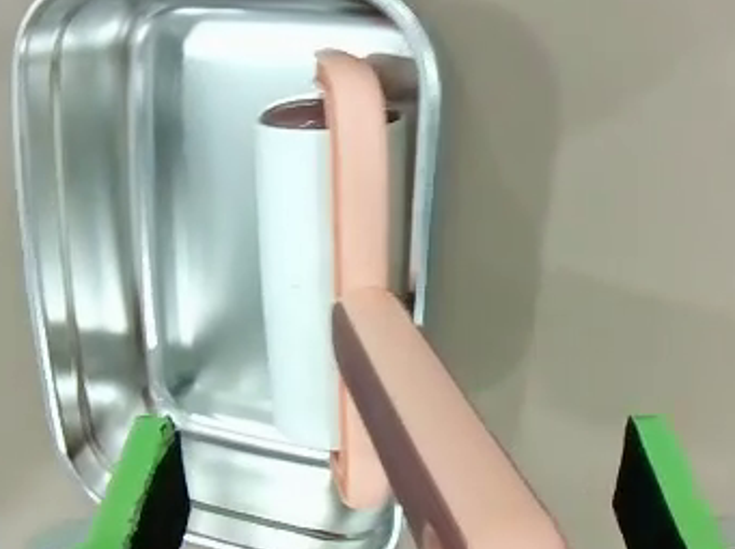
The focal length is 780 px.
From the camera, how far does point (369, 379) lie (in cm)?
15.8

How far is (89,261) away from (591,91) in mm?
176

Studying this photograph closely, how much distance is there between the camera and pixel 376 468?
223mm

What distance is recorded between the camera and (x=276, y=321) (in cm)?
22.7

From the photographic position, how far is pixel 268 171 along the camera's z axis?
213 millimetres

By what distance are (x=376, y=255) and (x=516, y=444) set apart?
11.4 centimetres

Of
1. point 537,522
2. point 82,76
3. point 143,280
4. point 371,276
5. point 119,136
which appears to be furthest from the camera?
point 143,280

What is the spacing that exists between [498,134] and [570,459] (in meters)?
0.119

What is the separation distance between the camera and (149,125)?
267 millimetres

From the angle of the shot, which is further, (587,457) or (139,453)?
(587,457)

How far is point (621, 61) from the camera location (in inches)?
8.52

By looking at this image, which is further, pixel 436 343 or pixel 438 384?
pixel 436 343

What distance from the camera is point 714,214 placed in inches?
8.81

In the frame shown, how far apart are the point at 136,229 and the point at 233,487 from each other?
0.101 meters

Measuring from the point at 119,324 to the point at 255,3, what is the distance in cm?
12.9

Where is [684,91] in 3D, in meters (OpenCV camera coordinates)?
(0.094, -0.054, 0.214)

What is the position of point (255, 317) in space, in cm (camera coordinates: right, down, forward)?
(-4.1, 1.6, 28.3)

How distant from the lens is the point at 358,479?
0.224m

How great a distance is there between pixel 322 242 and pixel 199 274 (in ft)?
0.290

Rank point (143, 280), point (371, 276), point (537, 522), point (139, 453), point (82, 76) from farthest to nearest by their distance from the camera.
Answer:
1. point (143, 280)
2. point (82, 76)
3. point (371, 276)
4. point (139, 453)
5. point (537, 522)

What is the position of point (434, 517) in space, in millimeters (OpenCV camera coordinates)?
(10, 39, 120)

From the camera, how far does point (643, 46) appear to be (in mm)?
213

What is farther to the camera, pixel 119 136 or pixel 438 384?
pixel 119 136
